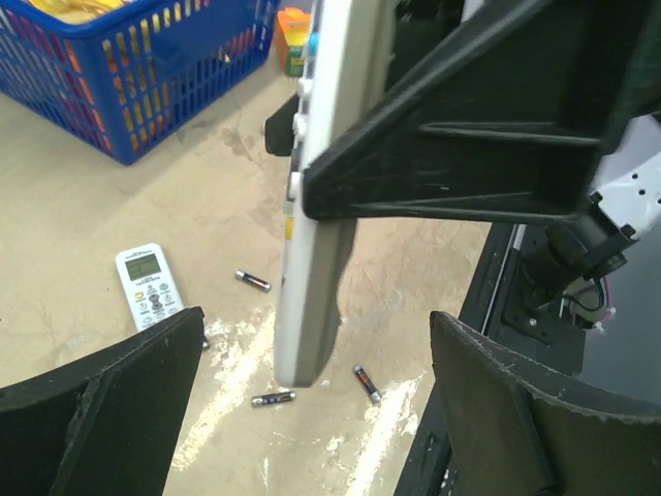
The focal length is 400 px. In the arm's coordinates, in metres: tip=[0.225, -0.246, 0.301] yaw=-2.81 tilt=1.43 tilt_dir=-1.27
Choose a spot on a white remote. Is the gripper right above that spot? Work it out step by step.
White remote: at (150, 289)
Where the gripper would land: (314, 317)
Error right in the picture ≈ -0.139 m
Error up in the picture ≈ 0.138 m
Picture right, in the arm's axes = (cos(yaw), sin(yaw)) = (cos(-2.81), sin(-2.81)) = (-0.946, -0.326)
Picture up, in the arm's axes = (-sin(yaw), cos(yaw)) = (0.326, -0.946)
Move = error right × picture right + error up × picture up = -0.139 × (-0.946, -0.326) + 0.138 × (0.326, -0.946) = (0.176, -0.085) m
New position = tip + move = (0.225, -0.246) + (0.176, -0.085) = (0.401, -0.331) m
Distance to move = √(0.176² + (-0.085)²) = 0.195 m
Lined up (within 0.02 m)? 0.195 ≥ 0.02, so no
